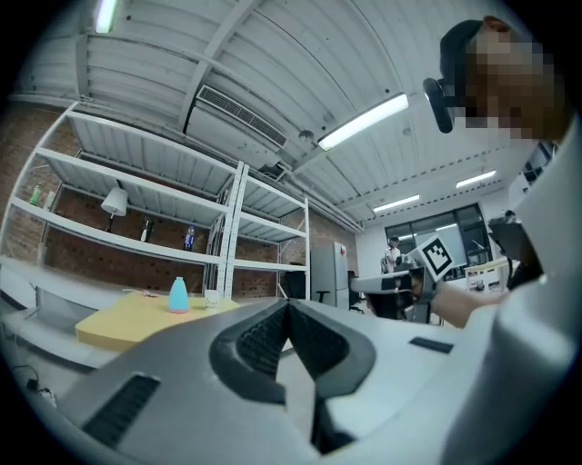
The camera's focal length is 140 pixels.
At what distance from the camera does pixel (x=247, y=251) appear?
Looks like 185 cm.
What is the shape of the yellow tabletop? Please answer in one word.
Rectangular
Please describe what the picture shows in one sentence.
A wide-angle view past a dark gripper shows an indoor workspace with white shelving, a yellow table holding a few items, and a person at the right.
If I'm looking through this camera, how far away is pixel (x=197, y=245)?
Its depth is about 140 cm.
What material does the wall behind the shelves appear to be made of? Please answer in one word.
Brick
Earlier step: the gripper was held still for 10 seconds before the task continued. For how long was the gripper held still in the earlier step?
10 seconds
Please identify which of the container at (x=178, y=296) and pixel (x=338, y=291) is nearest the camera.
The nearer one is the container at (x=178, y=296).
